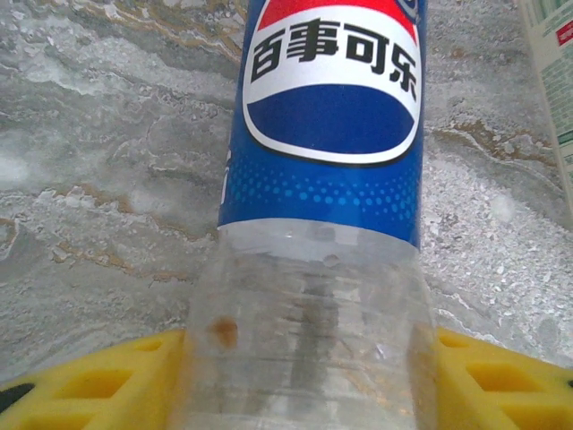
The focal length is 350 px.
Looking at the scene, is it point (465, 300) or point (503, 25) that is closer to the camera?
point (465, 300)

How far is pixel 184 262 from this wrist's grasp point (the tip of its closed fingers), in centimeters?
5.1

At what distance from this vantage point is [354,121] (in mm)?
75

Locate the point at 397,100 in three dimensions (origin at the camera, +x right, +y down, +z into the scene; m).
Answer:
(0.024, -0.026, 0.080)

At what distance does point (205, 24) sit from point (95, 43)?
0.138ft

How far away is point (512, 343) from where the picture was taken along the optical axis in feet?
0.458

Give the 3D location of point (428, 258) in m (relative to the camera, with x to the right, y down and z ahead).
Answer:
(0.055, 0.017, 0.139)

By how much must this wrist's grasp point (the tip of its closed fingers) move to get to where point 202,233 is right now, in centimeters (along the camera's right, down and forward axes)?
(-3.3, -2.9, 3.2)

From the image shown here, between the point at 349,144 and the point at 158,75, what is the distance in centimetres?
9.4

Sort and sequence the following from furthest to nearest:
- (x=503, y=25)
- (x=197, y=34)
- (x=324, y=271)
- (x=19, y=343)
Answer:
(x=503, y=25) → (x=197, y=34) → (x=19, y=343) → (x=324, y=271)

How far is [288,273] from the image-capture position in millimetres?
69

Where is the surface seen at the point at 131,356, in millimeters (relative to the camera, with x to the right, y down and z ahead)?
(-34, 30, 75)

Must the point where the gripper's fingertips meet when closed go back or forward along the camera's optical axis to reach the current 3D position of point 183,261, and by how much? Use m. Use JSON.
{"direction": "forward", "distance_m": 0.029}

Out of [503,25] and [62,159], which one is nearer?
[62,159]

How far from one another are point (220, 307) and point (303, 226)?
2.4 centimetres

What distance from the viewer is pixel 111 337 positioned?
0.371 feet

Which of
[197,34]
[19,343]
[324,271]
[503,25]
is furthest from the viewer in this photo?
[503,25]

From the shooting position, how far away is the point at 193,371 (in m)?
0.070

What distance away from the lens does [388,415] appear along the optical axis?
62mm

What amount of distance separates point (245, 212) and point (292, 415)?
40 millimetres

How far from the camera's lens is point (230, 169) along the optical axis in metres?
0.086

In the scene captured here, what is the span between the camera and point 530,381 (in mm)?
65

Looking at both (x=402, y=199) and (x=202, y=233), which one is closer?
(x=402, y=199)

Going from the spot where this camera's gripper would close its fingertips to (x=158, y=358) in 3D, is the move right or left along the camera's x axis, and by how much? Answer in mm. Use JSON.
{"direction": "left", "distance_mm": 29}

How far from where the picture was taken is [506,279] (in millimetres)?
144

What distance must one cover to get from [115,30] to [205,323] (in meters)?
0.122

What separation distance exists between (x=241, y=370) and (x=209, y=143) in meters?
0.090
